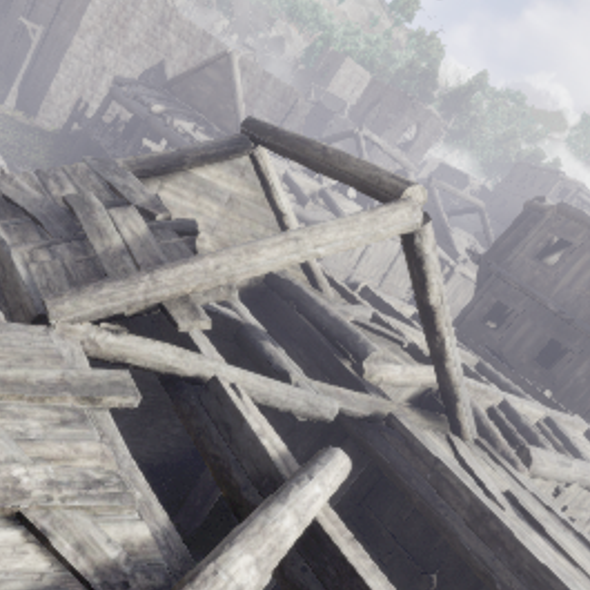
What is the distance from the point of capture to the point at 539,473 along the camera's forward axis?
13774 mm

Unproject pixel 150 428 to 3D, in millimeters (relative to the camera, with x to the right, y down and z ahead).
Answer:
(-3453, 3170, 16270)

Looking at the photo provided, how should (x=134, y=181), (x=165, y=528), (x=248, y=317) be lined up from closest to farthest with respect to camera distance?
(x=165, y=528), (x=134, y=181), (x=248, y=317)

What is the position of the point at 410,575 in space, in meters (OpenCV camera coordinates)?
(2.17, 5.47, 13.89)

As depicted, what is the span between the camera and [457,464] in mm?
11457

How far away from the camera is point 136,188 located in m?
11.0

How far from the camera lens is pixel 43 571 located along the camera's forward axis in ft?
14.8

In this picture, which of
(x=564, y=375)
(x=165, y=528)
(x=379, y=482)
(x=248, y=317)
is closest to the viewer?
(x=165, y=528)

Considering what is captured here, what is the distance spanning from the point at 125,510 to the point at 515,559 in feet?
21.5

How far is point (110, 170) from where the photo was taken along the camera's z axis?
38.4 ft

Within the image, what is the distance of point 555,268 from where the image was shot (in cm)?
2615

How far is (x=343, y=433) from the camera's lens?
45.4ft

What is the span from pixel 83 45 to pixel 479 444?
35.0 meters

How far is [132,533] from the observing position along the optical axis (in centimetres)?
526

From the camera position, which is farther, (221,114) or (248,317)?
(221,114)

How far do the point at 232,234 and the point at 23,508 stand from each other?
1010 cm

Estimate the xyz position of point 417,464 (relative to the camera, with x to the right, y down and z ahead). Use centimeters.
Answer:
(184, 270, 1149)

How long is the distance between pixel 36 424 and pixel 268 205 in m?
9.40

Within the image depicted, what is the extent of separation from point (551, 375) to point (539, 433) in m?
8.36

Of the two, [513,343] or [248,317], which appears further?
[513,343]

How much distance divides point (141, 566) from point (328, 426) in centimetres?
860

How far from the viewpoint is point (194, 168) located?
1346 cm

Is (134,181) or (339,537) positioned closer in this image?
(339,537)
